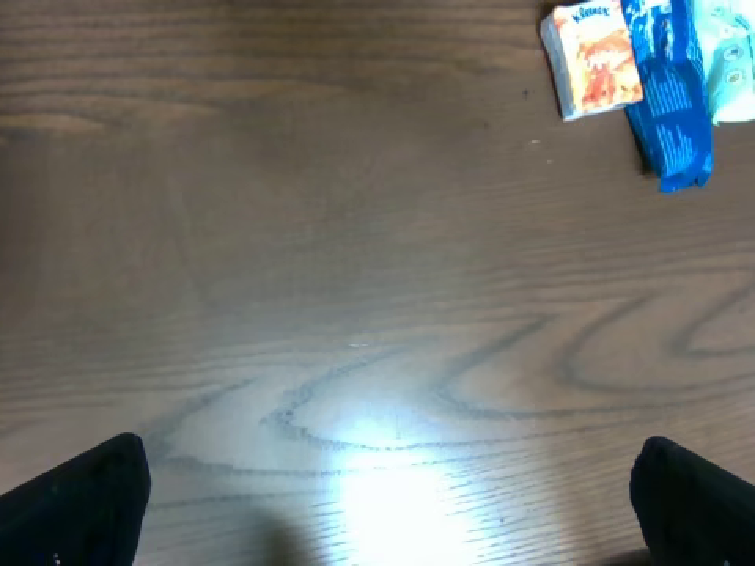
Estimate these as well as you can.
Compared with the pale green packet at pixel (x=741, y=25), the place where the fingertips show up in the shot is lower.
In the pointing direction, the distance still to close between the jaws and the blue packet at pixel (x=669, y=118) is 12.2 inches.
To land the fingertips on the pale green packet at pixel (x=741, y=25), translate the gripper 10.3 inches right, 3.1 inches up and 13.7 inches forward.
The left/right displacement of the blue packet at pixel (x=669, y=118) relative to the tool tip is 8.0 inches right.
